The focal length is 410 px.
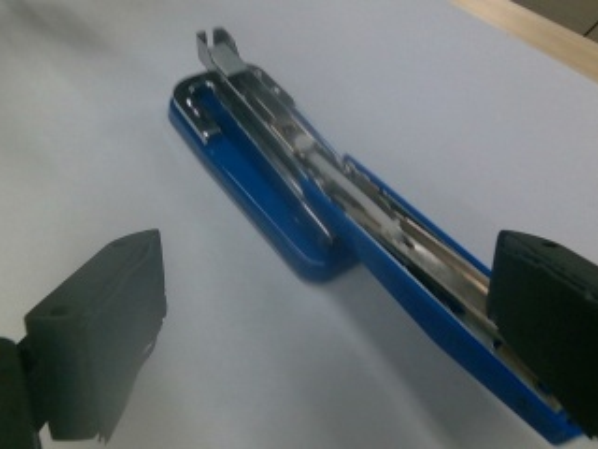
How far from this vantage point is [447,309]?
0.122m

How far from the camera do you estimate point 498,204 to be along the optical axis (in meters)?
0.200

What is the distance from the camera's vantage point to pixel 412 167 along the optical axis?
0.690 ft

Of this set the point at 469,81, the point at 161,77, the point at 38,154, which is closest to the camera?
the point at 38,154

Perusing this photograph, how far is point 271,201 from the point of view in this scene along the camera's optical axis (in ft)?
0.572

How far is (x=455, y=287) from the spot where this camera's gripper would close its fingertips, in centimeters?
4.4

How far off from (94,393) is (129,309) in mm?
16

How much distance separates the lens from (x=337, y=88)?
24.6 cm

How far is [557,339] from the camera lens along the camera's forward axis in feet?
0.244

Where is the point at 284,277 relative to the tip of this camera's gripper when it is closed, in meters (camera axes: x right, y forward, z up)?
(-0.012, 0.054, -0.015)

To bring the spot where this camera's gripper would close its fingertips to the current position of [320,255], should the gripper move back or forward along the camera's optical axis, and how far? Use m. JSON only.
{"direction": "forward", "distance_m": 0.048}

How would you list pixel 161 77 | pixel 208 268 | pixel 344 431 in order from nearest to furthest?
pixel 344 431 < pixel 208 268 < pixel 161 77

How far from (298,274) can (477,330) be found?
0.240ft

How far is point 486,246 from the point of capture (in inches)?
7.26

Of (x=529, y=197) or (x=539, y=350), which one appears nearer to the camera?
(x=539, y=350)

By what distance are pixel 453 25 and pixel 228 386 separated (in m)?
0.295

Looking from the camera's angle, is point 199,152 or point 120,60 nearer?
point 199,152

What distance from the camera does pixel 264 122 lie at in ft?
0.583

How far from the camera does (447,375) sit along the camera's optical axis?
148mm

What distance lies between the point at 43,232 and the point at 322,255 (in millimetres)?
118

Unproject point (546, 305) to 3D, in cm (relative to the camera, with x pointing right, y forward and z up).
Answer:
(4.6, 7.7, -1.5)

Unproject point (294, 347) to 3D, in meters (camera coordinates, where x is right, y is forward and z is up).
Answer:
(-0.002, 0.149, -0.045)

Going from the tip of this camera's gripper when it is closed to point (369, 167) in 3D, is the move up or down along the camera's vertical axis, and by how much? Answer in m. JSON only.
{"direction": "up", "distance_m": 0.035}

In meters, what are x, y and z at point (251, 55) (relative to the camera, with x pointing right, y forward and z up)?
(-0.031, 0.259, 0.109)

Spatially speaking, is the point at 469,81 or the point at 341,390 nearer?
the point at 341,390

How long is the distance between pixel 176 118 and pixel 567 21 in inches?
53.54

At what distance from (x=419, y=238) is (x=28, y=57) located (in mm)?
253
